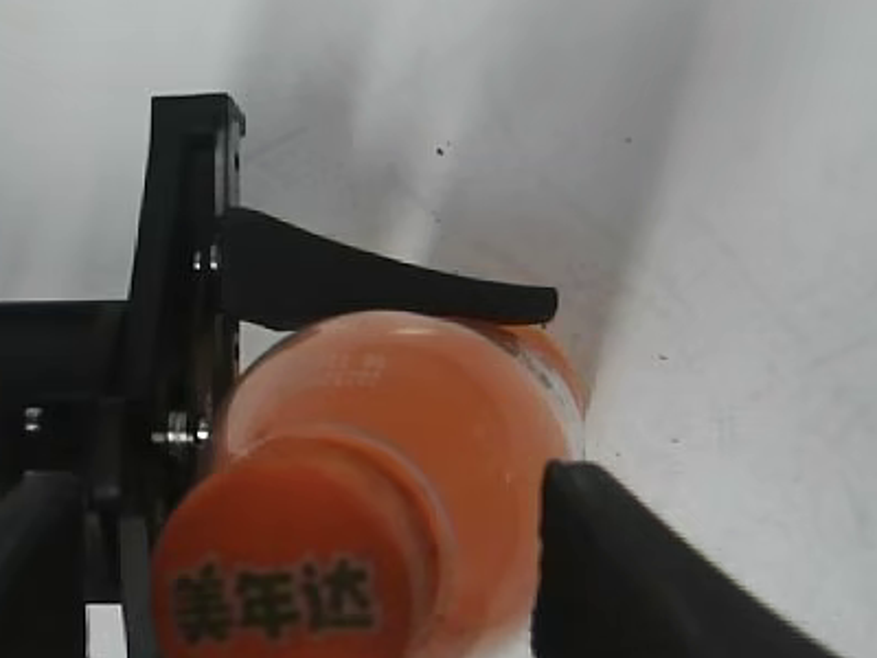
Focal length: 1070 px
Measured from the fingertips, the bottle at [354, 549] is 1.1 cm away.
